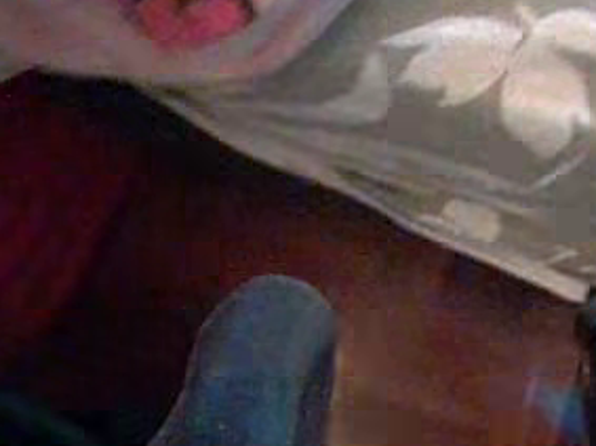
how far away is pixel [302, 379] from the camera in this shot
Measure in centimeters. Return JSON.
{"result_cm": 7.8}
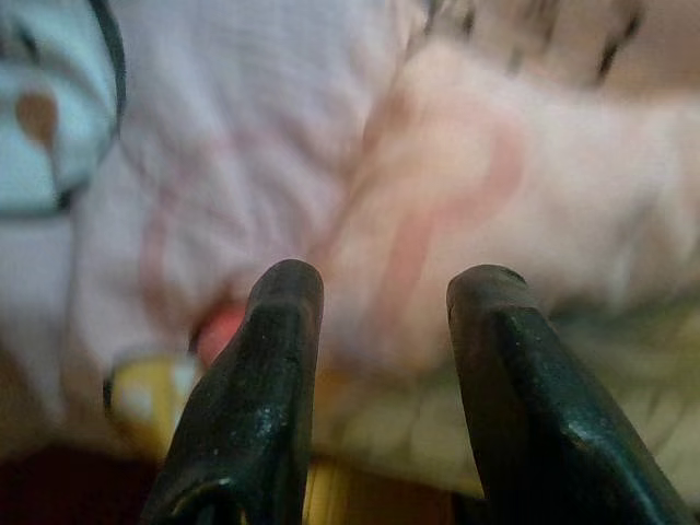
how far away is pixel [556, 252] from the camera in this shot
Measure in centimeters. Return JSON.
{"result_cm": 19.6}
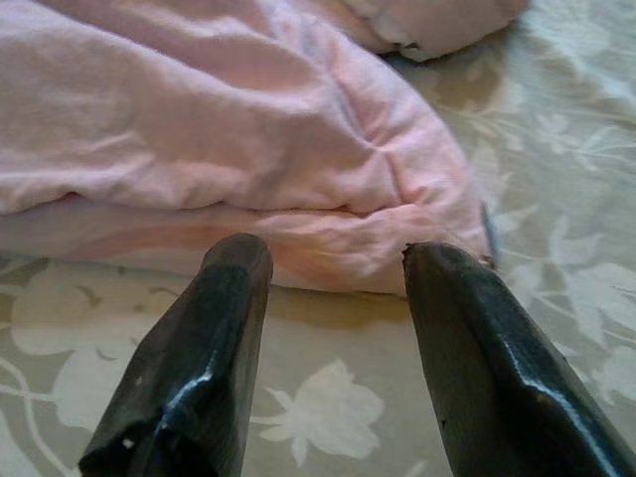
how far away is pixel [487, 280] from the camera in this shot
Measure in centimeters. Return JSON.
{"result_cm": 7.2}
